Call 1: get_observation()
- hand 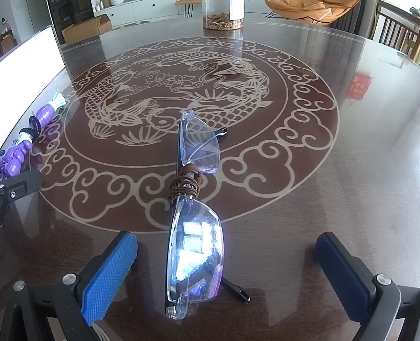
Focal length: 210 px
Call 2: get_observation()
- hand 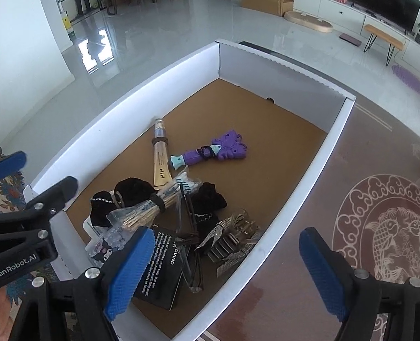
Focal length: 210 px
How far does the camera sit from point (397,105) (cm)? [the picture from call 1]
19.6 centimeters
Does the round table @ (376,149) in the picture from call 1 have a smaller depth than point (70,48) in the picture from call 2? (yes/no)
yes
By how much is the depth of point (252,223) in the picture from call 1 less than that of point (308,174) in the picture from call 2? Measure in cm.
11.0 centimeters
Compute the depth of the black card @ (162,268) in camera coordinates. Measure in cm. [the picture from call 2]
25.7 centimeters
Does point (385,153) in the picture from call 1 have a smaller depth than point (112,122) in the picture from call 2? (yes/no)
yes
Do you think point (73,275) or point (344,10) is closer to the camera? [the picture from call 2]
point (73,275)
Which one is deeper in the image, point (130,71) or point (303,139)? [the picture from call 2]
point (130,71)
